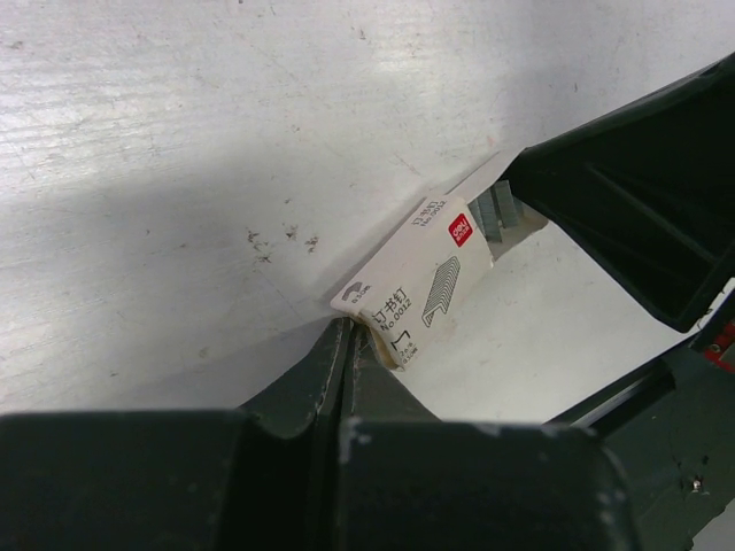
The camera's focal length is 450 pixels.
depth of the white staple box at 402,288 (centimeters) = 13
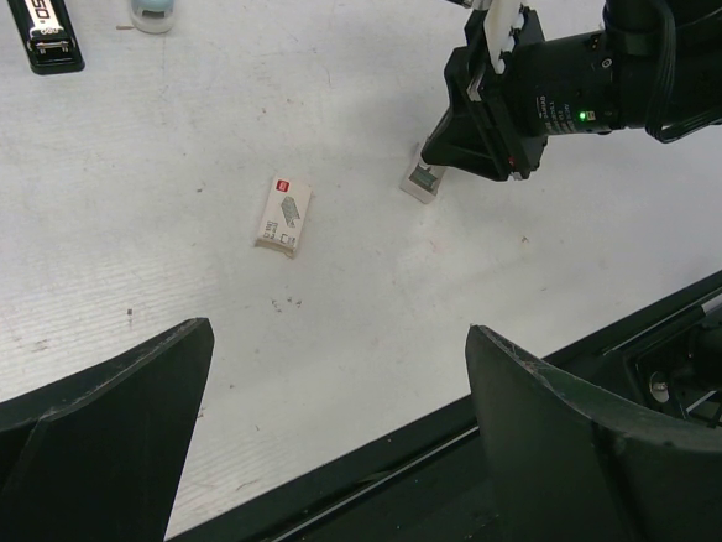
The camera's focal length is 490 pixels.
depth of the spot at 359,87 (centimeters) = 42
